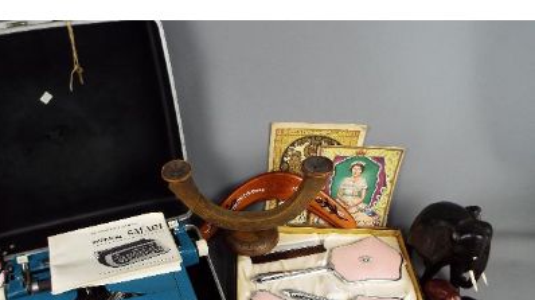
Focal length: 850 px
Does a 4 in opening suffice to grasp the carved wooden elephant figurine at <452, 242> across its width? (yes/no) No
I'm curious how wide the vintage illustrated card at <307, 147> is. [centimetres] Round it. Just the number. 17
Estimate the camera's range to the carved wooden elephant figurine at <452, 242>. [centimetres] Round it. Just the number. 132
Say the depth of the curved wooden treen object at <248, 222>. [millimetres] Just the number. 1338
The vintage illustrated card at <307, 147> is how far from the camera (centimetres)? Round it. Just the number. 141
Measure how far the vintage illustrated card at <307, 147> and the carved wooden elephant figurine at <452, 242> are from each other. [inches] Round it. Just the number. 11
